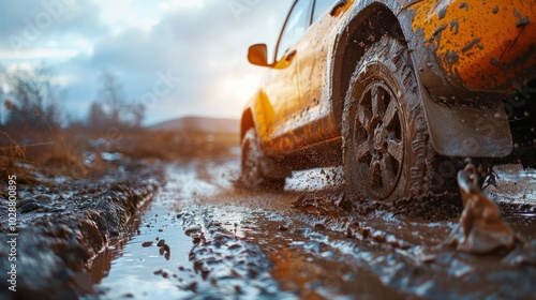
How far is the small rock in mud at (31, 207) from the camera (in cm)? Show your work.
Edge pixels: (21, 211), (40, 205)
True size: about 14.9 cm
Size in pixels = sqrt((40 - 21)^2 + (211 - 205)^2) = 20 px
Focal length: about 440 px
Depth = focal length * true size / size in pixels = 440 * 14.9 / 20 = 327.8 cm
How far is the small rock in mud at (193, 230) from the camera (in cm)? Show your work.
Edge pixels: (184, 231), (201, 230)
True size: about 9.9 cm
Size in pixels = sqrt((201 - 184)^2 + (231 - 230)^2) = 17 px
Depth = focal length * true size / size in pixels = 440 * 9.9 / 17 = 256.2 cm
